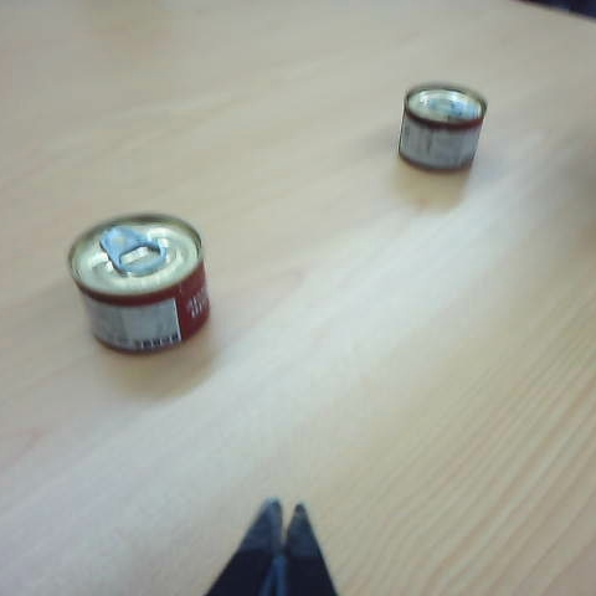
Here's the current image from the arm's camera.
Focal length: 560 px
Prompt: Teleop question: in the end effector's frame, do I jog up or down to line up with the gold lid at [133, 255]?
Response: down

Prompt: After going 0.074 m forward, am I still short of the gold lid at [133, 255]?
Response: yep

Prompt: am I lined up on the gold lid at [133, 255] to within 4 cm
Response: nope

